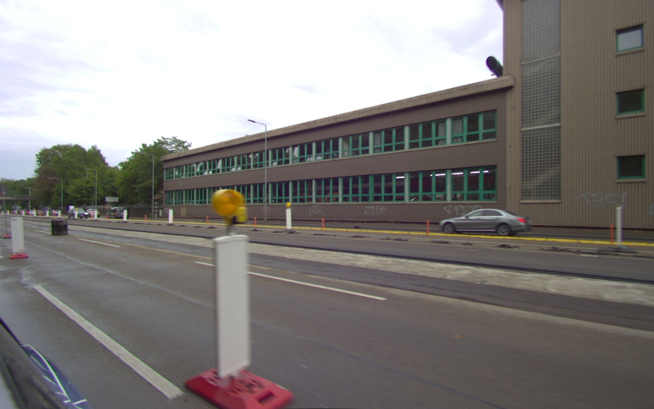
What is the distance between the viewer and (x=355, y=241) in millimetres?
13422

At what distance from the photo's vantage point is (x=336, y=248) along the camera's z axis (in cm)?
1170

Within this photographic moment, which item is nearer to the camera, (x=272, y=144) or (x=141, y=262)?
(x=141, y=262)

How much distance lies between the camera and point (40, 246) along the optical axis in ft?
49.0

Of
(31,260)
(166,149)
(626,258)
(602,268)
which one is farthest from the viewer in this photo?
(166,149)

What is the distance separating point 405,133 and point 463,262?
72.0ft

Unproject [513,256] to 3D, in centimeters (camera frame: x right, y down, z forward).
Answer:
(491, 132, 907)

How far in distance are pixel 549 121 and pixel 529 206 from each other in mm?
5482

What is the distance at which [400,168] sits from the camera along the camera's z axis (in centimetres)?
2911

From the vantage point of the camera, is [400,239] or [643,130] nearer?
[400,239]

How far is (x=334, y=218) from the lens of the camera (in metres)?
33.9

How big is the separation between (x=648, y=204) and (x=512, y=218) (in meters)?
8.61

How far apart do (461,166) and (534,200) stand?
5.40 metres

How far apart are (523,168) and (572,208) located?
12.2ft

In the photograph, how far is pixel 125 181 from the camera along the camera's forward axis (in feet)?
197

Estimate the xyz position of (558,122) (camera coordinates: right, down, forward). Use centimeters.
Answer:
(1487, -511, 2206)

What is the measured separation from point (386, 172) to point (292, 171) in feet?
39.6

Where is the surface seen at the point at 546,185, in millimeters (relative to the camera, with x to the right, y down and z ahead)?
(14329, -1198, 22407)

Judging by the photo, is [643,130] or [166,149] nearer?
[643,130]

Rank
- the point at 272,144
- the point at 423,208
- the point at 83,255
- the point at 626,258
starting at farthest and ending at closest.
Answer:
1. the point at 272,144
2. the point at 423,208
3. the point at 83,255
4. the point at 626,258

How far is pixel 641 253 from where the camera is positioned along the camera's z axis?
9421 millimetres

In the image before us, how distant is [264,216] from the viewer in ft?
135

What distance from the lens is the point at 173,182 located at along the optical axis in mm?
56980
